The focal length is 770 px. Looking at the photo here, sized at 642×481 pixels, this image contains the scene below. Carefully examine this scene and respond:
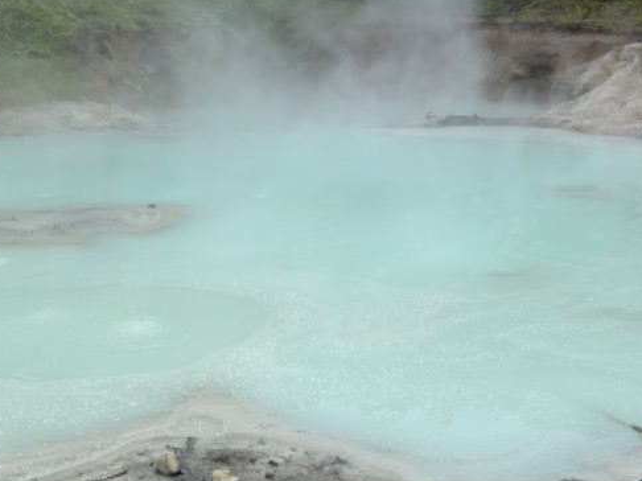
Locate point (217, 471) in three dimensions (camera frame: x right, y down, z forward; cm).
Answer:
(-59, 130, 428)

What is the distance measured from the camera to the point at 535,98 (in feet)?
71.6

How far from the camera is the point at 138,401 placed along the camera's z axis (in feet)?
17.2

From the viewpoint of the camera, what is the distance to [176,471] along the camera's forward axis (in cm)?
427

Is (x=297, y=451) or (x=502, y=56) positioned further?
(x=502, y=56)

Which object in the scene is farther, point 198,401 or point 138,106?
point 138,106

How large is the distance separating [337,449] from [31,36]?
796 inches

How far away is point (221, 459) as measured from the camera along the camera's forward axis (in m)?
4.48

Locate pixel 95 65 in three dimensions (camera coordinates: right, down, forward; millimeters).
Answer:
(-6340, -4919, 21214)

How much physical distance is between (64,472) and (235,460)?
0.99m

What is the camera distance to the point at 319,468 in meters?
4.43

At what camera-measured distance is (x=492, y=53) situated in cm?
2362

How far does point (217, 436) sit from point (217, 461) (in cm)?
34

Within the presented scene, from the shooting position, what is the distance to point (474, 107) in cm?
2245

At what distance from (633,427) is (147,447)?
307 cm

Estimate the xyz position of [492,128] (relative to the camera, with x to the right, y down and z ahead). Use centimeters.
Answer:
(394, -259, 1835)

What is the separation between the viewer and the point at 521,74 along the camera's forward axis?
73.1ft

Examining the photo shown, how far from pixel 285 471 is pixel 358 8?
26579 mm

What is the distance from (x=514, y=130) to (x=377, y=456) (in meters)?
14.5

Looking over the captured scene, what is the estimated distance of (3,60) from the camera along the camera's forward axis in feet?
66.0
